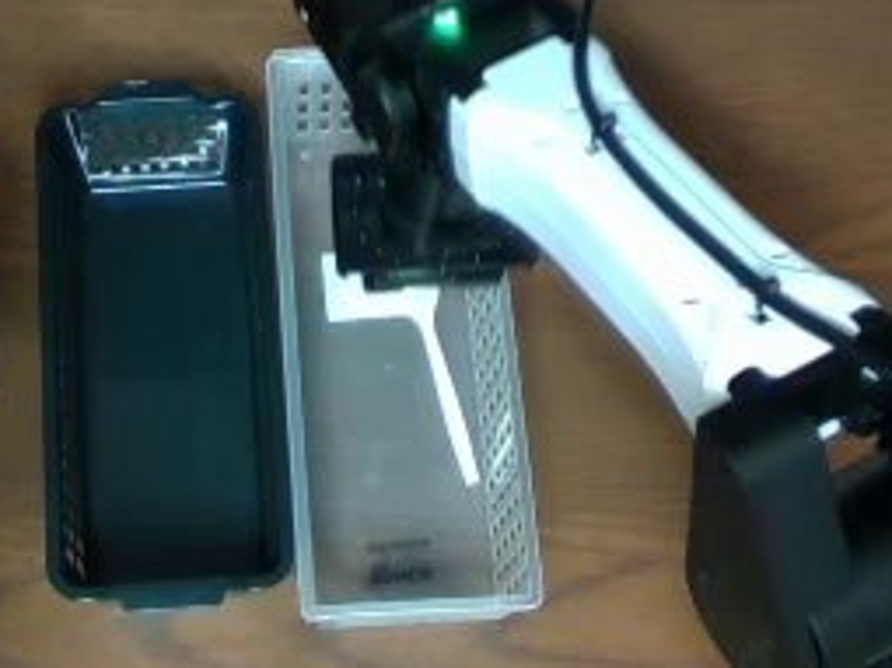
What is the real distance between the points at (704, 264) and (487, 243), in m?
0.266
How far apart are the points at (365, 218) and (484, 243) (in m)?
0.061
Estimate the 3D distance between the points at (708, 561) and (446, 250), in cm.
27.5
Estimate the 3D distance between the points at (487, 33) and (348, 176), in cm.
19.4
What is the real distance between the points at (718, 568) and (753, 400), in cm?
7.2
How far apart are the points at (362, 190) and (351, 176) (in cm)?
0.9
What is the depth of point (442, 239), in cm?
77.1
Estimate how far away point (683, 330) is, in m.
0.533
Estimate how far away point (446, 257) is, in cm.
79.6
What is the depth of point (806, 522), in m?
0.500
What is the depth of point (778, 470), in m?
0.489
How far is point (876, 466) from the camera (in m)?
0.553
